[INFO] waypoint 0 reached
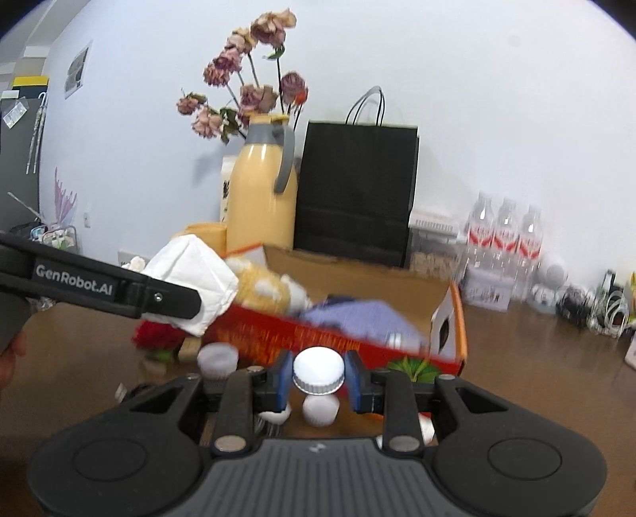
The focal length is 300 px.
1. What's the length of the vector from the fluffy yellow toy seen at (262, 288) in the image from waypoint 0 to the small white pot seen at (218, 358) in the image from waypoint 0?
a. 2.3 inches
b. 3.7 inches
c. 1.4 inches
b
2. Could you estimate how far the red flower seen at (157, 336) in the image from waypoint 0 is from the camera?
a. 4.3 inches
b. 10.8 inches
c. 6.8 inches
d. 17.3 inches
b
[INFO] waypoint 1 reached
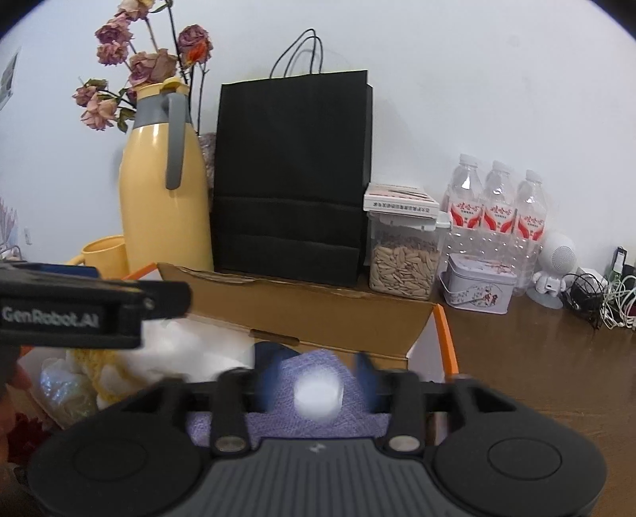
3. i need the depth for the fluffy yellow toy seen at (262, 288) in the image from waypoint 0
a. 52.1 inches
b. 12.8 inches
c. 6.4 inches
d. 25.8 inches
b
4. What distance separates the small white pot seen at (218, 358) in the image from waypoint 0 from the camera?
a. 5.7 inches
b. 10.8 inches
b
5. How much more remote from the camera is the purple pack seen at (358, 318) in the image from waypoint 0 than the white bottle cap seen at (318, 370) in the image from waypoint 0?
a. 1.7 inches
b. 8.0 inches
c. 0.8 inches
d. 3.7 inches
b
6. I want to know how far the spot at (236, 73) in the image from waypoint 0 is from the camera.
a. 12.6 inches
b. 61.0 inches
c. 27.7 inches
c
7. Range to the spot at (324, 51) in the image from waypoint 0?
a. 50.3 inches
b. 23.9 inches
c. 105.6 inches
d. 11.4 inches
b
